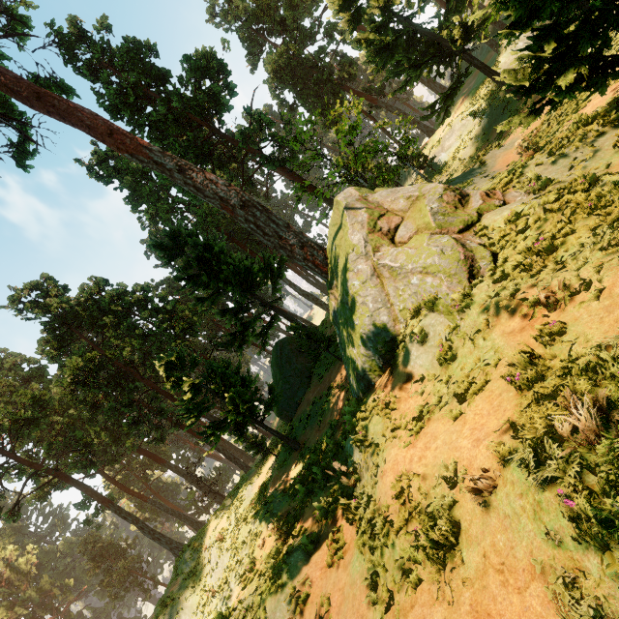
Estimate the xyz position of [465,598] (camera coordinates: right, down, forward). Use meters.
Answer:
(1.88, 3.47, 3.72)

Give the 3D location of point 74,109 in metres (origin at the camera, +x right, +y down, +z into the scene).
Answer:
(-11.23, -9.56, 14.82)

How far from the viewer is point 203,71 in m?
20.2

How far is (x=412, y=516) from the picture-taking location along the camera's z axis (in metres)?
5.17

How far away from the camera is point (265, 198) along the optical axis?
2014 inches

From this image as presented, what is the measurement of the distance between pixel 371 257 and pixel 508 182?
4.63 metres

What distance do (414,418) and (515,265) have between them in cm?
380

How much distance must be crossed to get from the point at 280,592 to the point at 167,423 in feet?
159

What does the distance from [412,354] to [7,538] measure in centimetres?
10469

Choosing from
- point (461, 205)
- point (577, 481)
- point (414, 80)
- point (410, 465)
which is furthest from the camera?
point (414, 80)

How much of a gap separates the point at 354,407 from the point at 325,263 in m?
7.97

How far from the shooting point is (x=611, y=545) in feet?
8.33

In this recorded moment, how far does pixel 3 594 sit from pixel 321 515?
9071cm

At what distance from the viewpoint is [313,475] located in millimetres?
11414

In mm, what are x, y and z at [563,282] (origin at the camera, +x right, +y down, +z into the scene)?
(4041, -423, 4926)

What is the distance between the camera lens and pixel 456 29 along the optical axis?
59.9ft

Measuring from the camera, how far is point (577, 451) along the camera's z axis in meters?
3.05

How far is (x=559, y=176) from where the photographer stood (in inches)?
327

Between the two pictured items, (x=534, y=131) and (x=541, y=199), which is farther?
(x=534, y=131)

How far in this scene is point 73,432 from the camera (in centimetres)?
2684

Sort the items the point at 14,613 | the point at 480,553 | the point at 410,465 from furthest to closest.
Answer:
the point at 14,613 → the point at 410,465 → the point at 480,553

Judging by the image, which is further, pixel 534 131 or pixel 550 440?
pixel 534 131

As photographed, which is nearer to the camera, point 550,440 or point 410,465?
point 550,440
